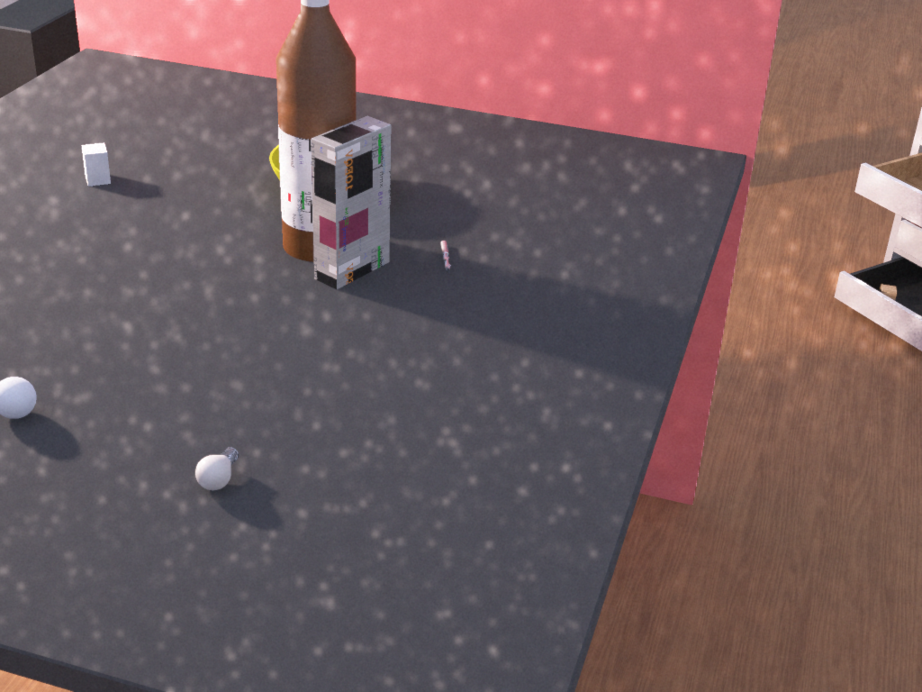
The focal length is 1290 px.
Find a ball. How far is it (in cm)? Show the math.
Pixel: (16, 397)
Edges: (18, 377), (18, 417)
Apparent span = 417 - 377 = 40 px
Real span ~ 3.7 cm
Depth = focal length * real span / apparent span = 1290 * 3.7 / 40 = 119.3 cm
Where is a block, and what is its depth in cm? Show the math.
Pixel: (96, 164)
Edges: (94, 144), (98, 185)
Apparent span = sqrt((98 - 94)**2 + (185 - 144)**2) = 41 px
Real span ~ 5.1 cm
Depth = focal length * real span / apparent span = 1290 * 5.1 / 41 = 160.5 cm
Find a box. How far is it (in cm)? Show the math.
Pixel: (351, 201)
Edges: (351, 122), (351, 281)
Apparent span = 281 - 122 = 159 px
Real span ~ 18.1 cm
Depth = focal length * real span / apparent span = 1290 * 18.1 / 159 = 146.8 cm
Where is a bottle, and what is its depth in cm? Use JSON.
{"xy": [310, 112], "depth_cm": 141.9}
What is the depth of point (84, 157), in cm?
164.8
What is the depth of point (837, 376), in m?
2.525
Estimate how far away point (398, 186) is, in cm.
170.2
